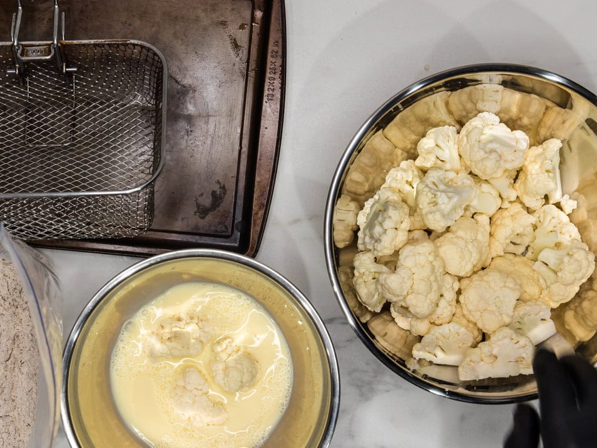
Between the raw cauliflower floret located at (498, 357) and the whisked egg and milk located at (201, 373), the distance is 9.4 inches.
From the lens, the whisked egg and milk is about 26.1 inches away.
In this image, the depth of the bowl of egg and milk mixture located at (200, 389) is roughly 25.8 inches.
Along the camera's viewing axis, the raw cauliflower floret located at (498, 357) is 24.1 inches out.
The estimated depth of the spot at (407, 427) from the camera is 27.2 inches.
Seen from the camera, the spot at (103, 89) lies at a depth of 27.0 inches.
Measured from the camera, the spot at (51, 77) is 26.8 inches away.
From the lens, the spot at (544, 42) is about 27.7 inches away.
